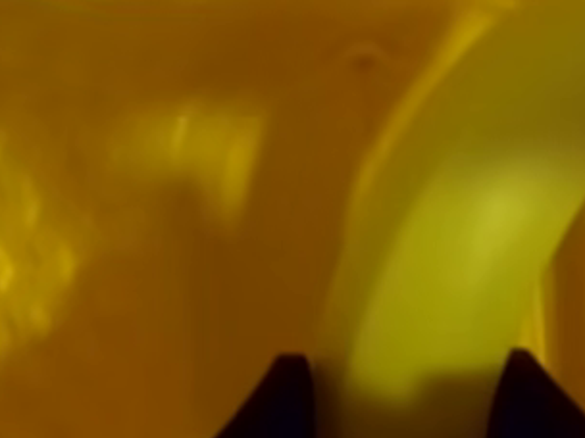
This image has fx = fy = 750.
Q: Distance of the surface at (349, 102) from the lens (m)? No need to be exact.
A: About 0.22 meters from the camera.
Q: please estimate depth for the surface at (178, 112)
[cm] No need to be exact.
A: About 23 centimeters.
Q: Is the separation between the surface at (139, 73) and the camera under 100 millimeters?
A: No
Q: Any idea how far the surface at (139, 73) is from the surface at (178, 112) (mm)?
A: The distance is about 18 millimeters.
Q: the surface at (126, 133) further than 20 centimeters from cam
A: Yes
